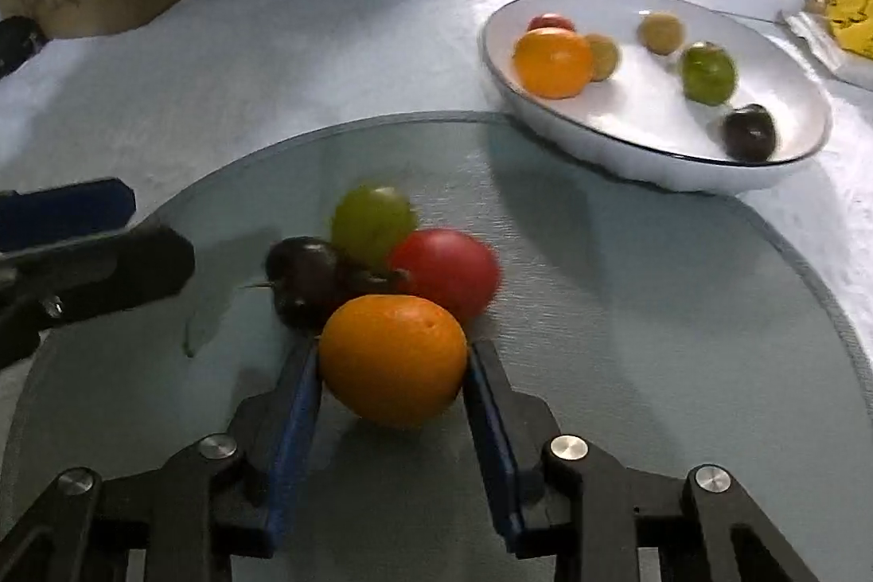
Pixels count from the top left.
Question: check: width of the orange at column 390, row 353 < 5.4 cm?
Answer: Yes.

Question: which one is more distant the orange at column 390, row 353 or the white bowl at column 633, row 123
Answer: The white bowl.

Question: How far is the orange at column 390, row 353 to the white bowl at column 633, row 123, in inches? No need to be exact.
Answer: 6 in.

